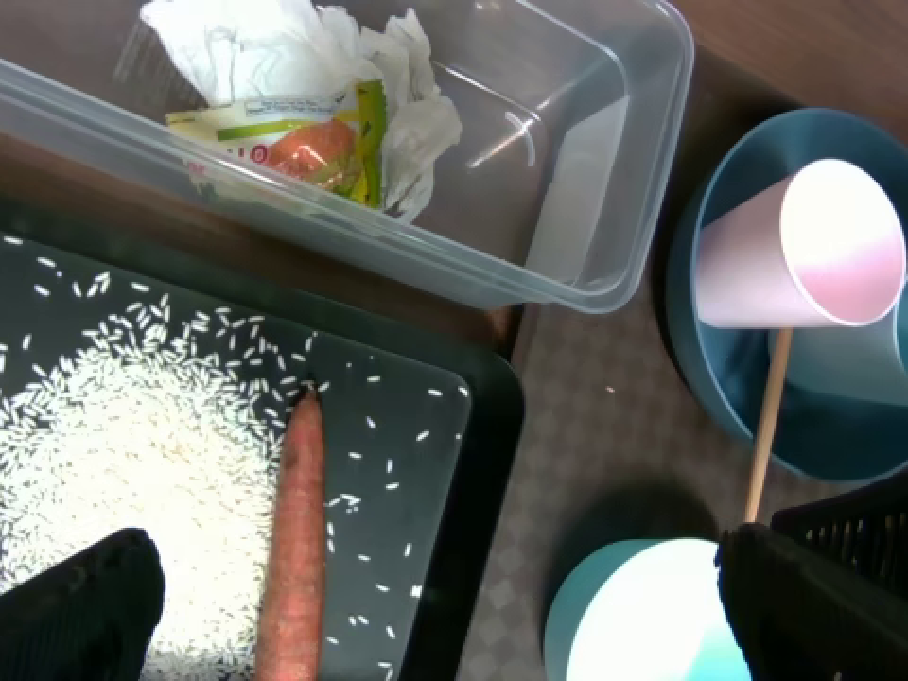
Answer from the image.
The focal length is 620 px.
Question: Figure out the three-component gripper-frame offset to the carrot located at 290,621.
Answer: left by 5.9 centimeters, down by 14.1 centimeters, forward by 10.4 centimeters

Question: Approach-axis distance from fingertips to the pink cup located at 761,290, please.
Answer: roughly 19.4 centimeters

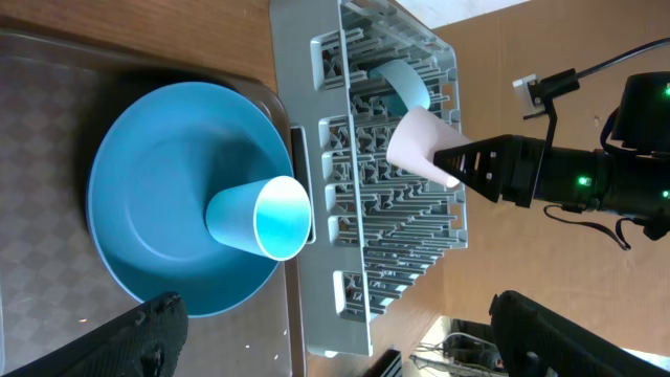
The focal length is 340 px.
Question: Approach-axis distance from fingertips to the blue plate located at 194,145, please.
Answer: roughly 24.6 centimeters

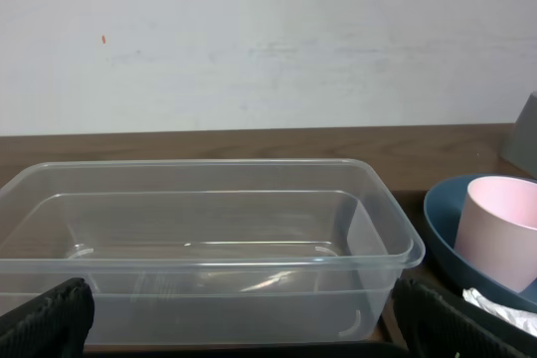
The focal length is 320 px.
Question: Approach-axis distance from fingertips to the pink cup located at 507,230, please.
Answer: roughly 12.7 centimeters

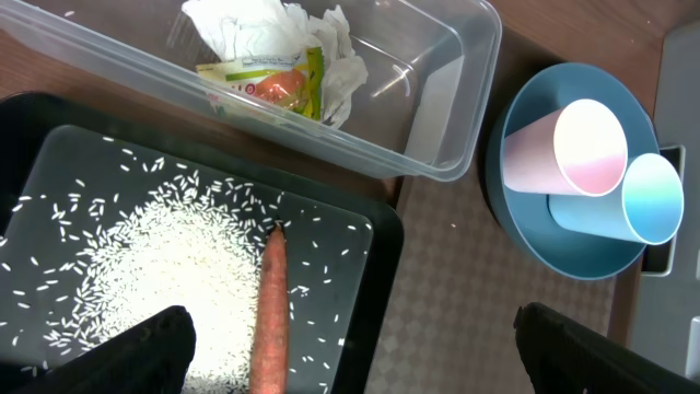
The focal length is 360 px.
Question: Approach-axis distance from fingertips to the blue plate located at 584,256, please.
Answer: roughly 21.4 centimeters

